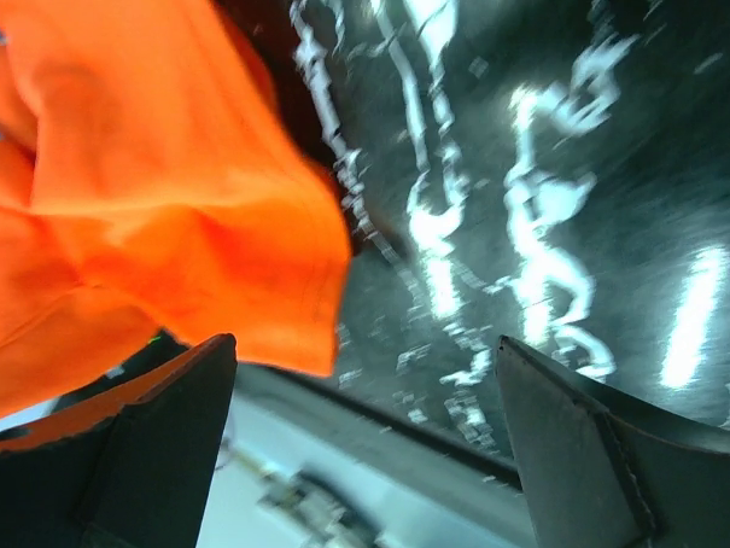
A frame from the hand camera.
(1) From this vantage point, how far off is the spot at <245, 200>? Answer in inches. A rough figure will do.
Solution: The spot at <245, 200> sits about 8 inches away.
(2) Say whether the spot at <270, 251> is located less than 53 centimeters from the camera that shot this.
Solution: yes
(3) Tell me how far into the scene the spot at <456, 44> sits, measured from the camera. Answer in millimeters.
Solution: Around 121 millimeters.
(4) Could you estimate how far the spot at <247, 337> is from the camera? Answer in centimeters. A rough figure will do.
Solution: It's roughly 22 centimeters from the lens.
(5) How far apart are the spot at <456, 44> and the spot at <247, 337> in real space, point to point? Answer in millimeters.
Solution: Around 155 millimeters.
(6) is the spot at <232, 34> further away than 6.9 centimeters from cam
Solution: yes
